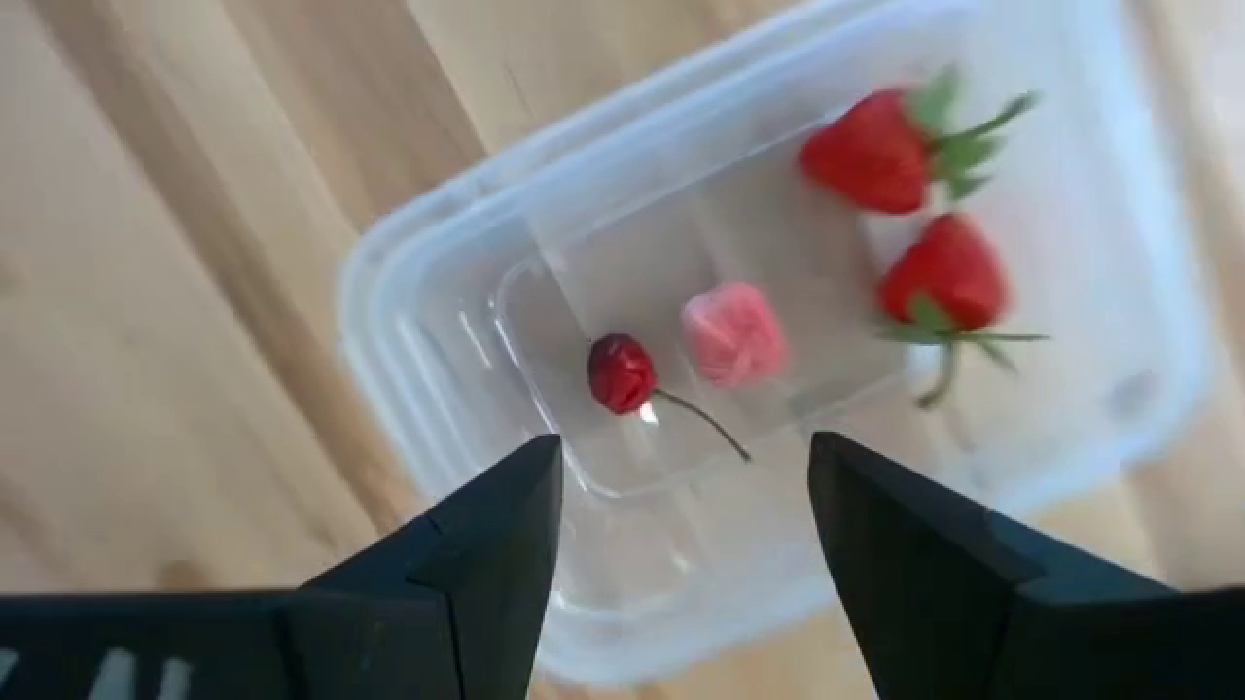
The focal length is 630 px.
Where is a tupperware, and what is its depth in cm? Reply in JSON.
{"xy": [646, 205], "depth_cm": 17.7}
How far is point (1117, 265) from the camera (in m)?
0.190
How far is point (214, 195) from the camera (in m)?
0.169
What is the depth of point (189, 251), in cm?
17.2
